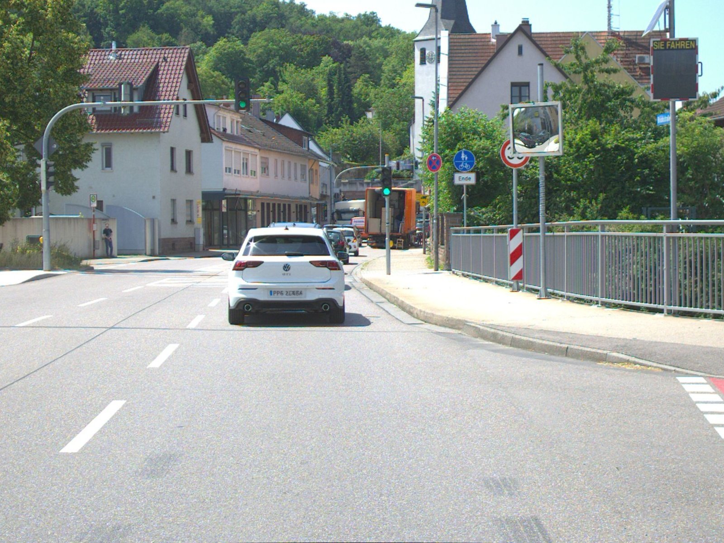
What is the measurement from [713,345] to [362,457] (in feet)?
24.7

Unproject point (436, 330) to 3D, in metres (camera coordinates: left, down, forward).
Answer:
(-1.02, 0.80, 21.21)

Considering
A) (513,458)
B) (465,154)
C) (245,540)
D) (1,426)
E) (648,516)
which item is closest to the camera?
(245,540)

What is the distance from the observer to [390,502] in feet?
28.5

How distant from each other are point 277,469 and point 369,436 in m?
1.63

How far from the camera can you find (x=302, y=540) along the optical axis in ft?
25.3

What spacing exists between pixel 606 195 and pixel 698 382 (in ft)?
104

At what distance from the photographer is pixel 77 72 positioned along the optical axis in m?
52.3

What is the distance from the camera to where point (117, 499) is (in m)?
8.86

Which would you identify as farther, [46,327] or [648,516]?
[46,327]

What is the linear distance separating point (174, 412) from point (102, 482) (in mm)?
3497

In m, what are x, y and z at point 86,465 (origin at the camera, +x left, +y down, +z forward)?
(1.79, 1.25, 10.03)

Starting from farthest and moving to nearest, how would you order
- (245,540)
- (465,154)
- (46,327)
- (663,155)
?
(663,155), (465,154), (46,327), (245,540)

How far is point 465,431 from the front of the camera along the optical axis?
1153 cm

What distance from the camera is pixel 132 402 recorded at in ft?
43.8

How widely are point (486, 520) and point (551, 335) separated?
10.7m

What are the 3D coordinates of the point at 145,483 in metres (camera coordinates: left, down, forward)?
(1.31, 1.27, 9.38)

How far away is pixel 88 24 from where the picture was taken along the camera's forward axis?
174 ft

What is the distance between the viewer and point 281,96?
47390 mm

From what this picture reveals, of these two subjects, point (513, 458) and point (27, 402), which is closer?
point (513, 458)

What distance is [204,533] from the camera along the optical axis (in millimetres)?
7866

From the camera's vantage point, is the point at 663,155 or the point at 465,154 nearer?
the point at 465,154

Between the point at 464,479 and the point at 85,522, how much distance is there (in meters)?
2.48
